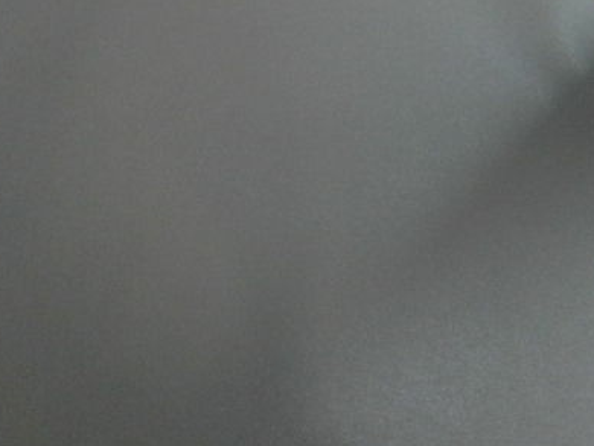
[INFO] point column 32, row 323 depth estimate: 19 cm
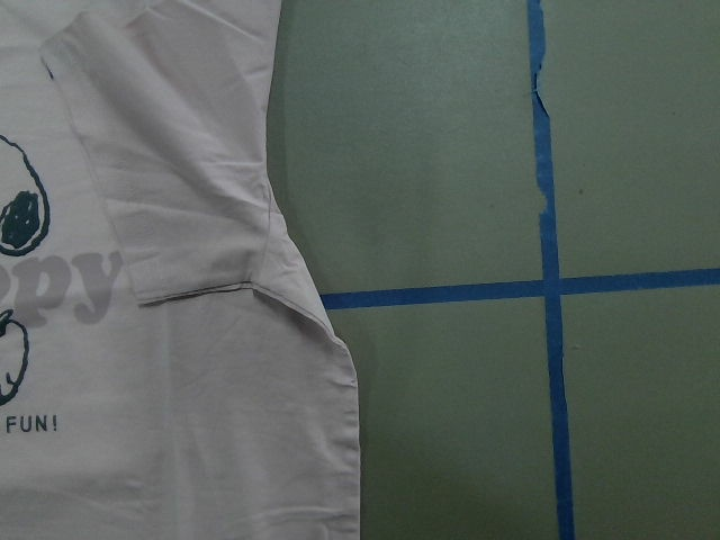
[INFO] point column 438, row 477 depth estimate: 32 cm
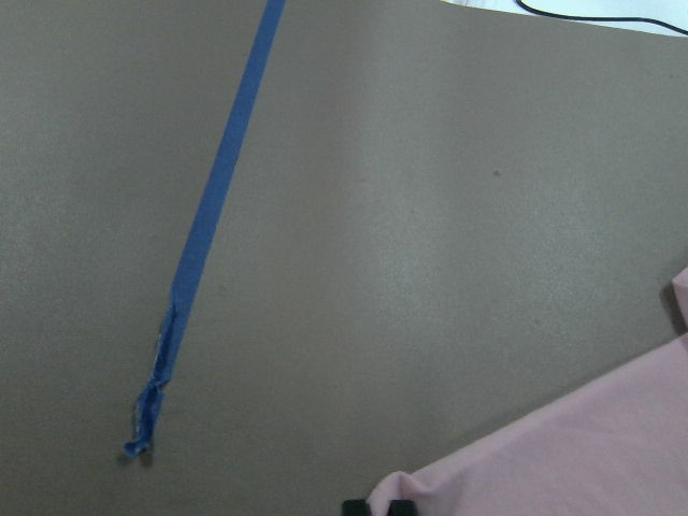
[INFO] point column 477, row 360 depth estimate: 19 cm
